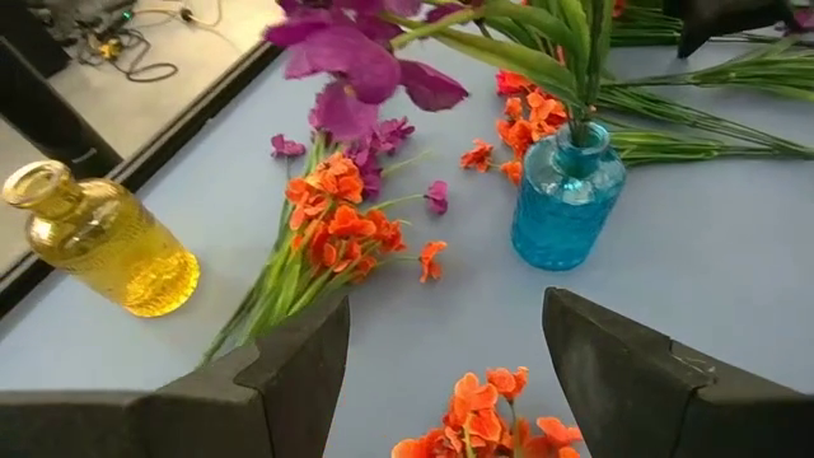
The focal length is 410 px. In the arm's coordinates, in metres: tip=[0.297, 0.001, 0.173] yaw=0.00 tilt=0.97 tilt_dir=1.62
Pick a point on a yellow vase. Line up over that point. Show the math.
Yellow vase: pixel (97, 235)
Where the gripper would land: (446, 428)
Offset right in the image ≈ -0.218 m
Offset up in the image ≈ 0.101 m
Image right, in the arm's axes = (cos(yaw), sin(yaw)) = (cos(0.00), sin(0.00)) = (1.000, 0.000)
Image up, in the arm's axes = (-sin(yaw), cos(yaw)) = (0.000, 1.000)
Move = offset right × image right + offset up × image up = -0.218 × (1.000, 0.000) + 0.101 × (0.000, 1.000) = (-0.218, 0.101) m
New position = tip + move = (0.297, 0.001) + (-0.218, 0.101) = (0.079, 0.102) m
Length of the move = √((-0.218)² + 0.101²) = 0.240 m
Lined up to begin with (within 0.02 m)? 0.240 ≥ 0.02, so no
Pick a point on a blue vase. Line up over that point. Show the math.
Blue vase: pixel (572, 182)
Where the gripper would land: (446, 428)
Offset right in the image ≈ 0.082 m
Offset up in the image ≈ 0.122 m
Image right, in the arm's axes = (cos(yaw), sin(yaw)) = (cos(0.00), sin(0.00)) = (1.000, 0.000)
Image up, in the arm's axes = (-sin(yaw), cos(yaw)) = (0.000, 1.000)
Move = offset right × image right + offset up × image up = 0.082 × (1.000, 0.000) + 0.122 × (0.000, 1.000) = (0.082, 0.122) m
New position = tip + move = (0.297, 0.001) + (0.082, 0.122) = (0.379, 0.123) m
Length of the move = √(0.082² + 0.122²) = 0.147 m
Lined up to begin with (within 0.02 m)? 0.147 ≥ 0.02, so no
